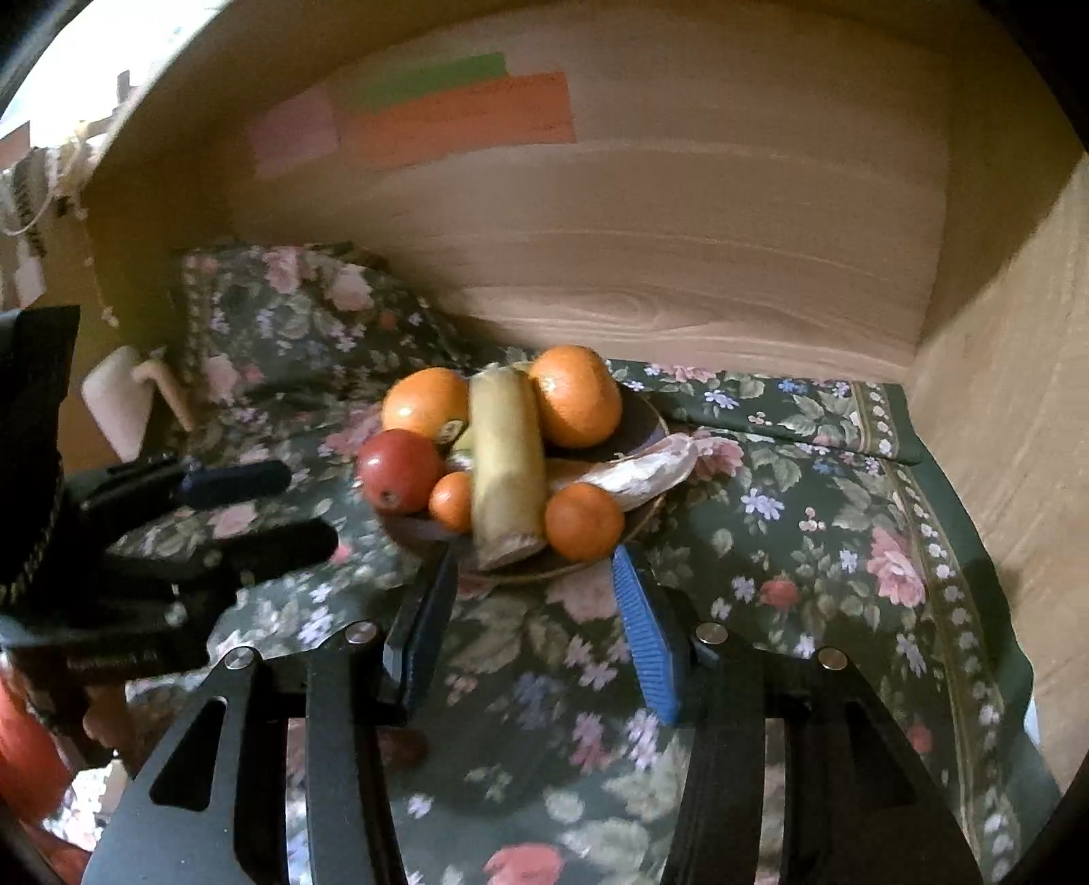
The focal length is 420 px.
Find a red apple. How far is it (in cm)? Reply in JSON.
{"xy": [399, 465], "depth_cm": 21.9}
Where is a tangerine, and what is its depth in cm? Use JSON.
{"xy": [584, 521], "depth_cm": 18.5}
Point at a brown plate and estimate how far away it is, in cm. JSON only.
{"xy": [640, 428], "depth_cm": 27.2}
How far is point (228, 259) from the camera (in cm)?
28.3
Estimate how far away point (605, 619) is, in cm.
19.3
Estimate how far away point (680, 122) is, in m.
0.224
